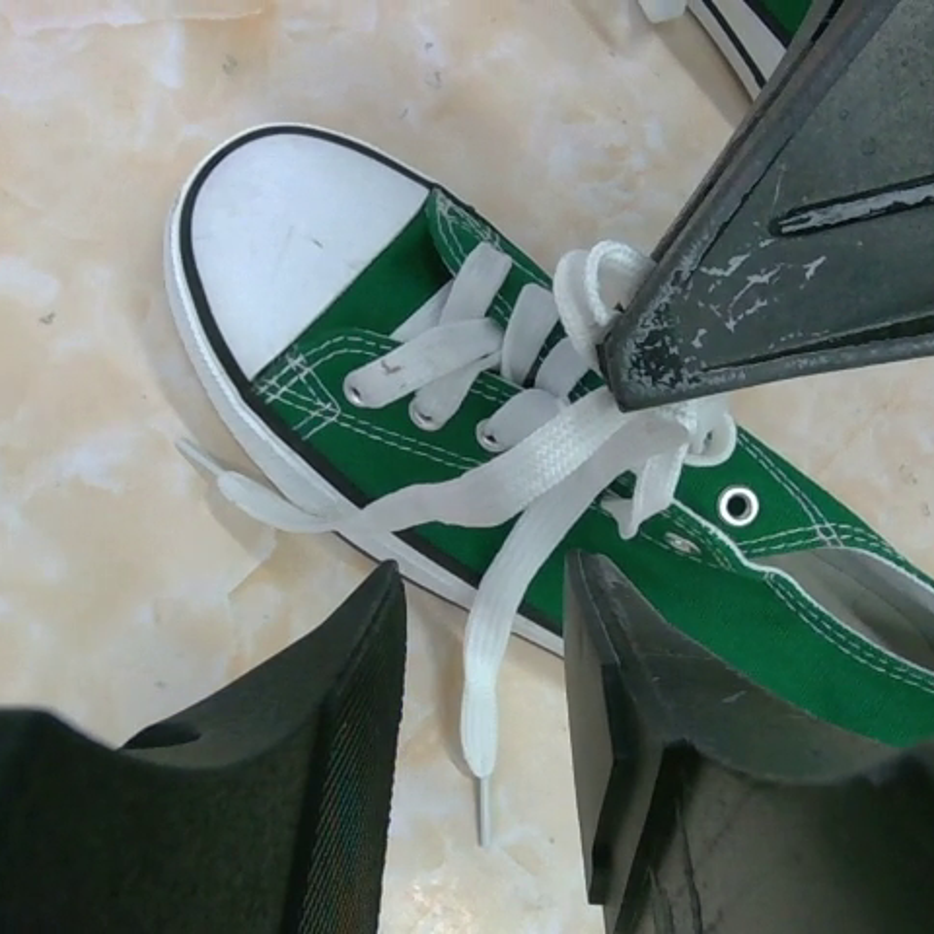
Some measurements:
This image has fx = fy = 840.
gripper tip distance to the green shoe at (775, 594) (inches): 3.4
